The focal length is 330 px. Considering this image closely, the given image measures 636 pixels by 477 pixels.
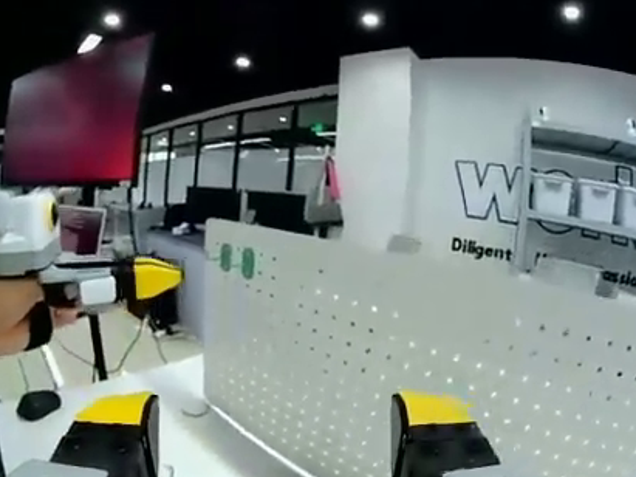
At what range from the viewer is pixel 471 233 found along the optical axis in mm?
2480

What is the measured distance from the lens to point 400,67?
96.76 inches

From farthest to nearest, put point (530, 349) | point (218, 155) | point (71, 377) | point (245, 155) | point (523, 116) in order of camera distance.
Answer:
1. point (218, 155)
2. point (245, 155)
3. point (523, 116)
4. point (71, 377)
5. point (530, 349)

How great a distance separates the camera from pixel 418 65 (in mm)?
2540

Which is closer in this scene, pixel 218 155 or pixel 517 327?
pixel 517 327

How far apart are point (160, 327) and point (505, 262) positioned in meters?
2.860

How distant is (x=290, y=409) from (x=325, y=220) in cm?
241.5

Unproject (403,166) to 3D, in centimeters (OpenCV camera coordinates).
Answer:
(69.0, -57.2, 252.4)

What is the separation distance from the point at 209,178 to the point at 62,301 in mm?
5148

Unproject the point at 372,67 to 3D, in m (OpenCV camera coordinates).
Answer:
(0.520, -1.510, 2.606)

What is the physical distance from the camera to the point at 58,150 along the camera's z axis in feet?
1.955

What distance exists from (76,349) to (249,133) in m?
3.643

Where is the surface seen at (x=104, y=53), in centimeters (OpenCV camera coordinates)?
(-48.0, -44.4, 55.3)

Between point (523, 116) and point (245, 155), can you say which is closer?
point (523, 116)

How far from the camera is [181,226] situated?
2.756 meters

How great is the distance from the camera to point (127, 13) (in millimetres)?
2235

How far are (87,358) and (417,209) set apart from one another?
287.2 cm

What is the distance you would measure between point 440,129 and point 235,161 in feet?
10.186

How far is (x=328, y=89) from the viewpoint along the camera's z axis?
3656mm

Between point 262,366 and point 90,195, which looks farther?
point 90,195

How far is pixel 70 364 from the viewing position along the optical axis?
164.6 cm

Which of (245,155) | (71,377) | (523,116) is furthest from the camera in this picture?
(245,155)

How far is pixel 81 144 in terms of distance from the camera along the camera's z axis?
0.584m
